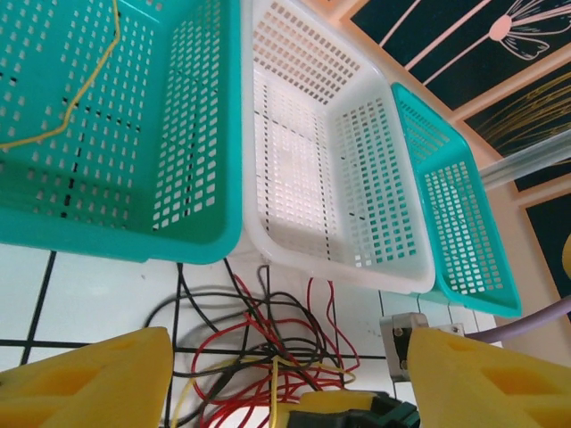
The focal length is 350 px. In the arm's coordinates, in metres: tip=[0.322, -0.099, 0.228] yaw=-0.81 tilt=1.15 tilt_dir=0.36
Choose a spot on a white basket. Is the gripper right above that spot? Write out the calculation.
White basket: pixel (332, 202)
Going straight down, the gripper lands at: (75, 391)
Gap right in the image ≈ 0.258 m
Gap up in the image ≈ 0.253 m
Image right, in the arm's axes = (cos(yaw), sin(yaw)) = (cos(-0.81), sin(-0.81)) = (0.689, -0.724)
Image up, in the arm's axes = (-sin(yaw), cos(yaw)) = (0.724, 0.689)
Move = gap right * image right + gap up * image up = 0.258 * (0.689, -0.724) + 0.253 * (0.724, 0.689) = (0.361, -0.012) m
Goal = tip + move = (0.322, -0.099) + (0.361, -0.012) = (0.683, -0.111) m
Distance to move = sqrt(0.361^2 + (-0.012)^2) = 0.361 m
Lined up (within 0.02 m)? 0.361 >= 0.02, so no
